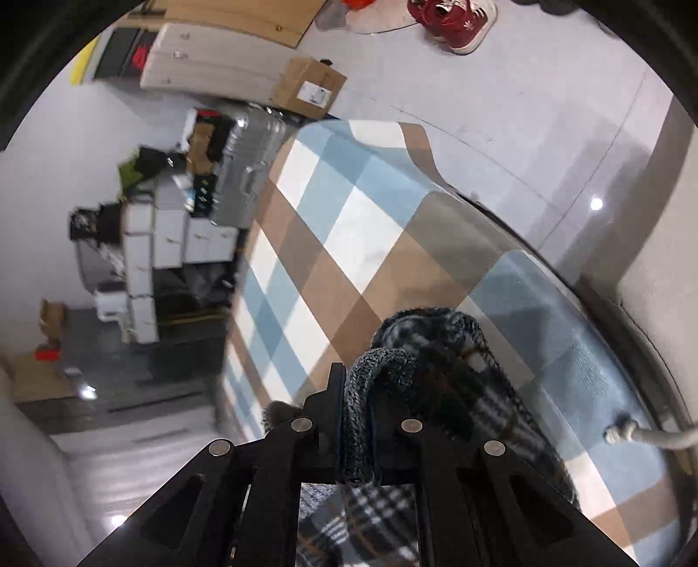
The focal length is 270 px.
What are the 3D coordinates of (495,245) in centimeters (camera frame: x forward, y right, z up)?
(13.8, 7.9, 3.2)

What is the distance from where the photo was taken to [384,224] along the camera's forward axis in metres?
0.190

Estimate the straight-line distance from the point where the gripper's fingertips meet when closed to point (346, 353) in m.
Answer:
0.110

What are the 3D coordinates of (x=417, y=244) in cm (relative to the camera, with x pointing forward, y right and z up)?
(17.3, 3.9, 3.8)

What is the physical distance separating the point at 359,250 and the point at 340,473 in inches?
6.67

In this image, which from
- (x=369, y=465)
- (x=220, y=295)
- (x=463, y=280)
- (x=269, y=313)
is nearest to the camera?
(x=369, y=465)

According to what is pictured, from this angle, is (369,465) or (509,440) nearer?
(369,465)

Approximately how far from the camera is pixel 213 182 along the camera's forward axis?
809 millimetres

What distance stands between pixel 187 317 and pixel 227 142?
1.267 metres

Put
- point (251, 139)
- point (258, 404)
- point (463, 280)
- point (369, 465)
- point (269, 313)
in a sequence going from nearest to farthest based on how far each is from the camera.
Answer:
point (369, 465), point (463, 280), point (269, 313), point (258, 404), point (251, 139)

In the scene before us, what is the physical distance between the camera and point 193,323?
1692mm

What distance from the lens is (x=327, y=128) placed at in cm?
22.8

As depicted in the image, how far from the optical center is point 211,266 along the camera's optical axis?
1429 millimetres

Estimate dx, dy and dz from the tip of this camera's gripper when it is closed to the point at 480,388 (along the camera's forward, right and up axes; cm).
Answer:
(0.7, 6.8, -1.3)

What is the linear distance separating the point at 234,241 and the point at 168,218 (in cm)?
40.4

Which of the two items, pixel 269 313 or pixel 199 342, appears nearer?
pixel 269 313

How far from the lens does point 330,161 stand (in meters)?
0.224

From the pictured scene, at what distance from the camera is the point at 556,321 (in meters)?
0.115

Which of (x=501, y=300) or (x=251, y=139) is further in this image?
(x=251, y=139)

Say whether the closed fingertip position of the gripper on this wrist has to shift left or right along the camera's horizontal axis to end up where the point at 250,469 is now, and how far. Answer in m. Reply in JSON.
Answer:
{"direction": "left", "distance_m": 0.033}

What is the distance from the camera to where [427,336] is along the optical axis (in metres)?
0.148

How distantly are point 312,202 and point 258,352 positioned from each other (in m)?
0.245

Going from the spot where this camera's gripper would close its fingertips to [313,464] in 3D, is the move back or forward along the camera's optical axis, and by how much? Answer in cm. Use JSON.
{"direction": "back", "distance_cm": 6.1}

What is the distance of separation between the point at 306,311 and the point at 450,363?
17.1 cm

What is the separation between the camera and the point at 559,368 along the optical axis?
0.114 meters

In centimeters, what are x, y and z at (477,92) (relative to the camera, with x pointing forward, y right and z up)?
(48.3, 30.4, 53.2)

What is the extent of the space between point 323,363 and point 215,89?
1060 millimetres
